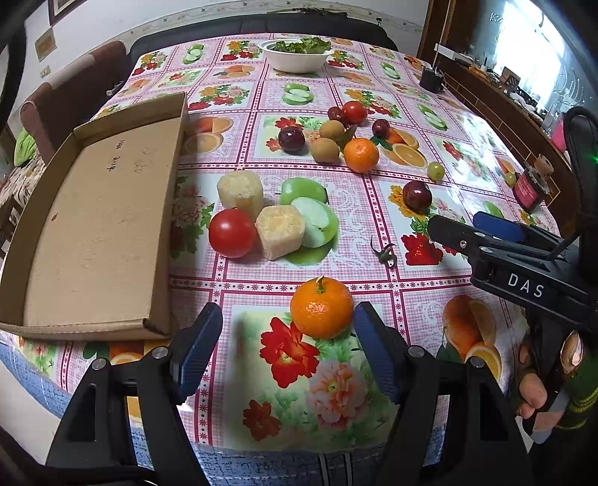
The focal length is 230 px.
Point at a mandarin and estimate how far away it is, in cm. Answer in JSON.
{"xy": [321, 308], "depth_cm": 11.4}
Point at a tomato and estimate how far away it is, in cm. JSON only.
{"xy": [233, 233], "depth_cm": 13.8}
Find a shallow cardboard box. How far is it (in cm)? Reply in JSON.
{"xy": [93, 224], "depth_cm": 16.1}
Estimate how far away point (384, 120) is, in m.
0.242
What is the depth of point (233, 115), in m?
0.265
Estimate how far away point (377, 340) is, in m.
0.083
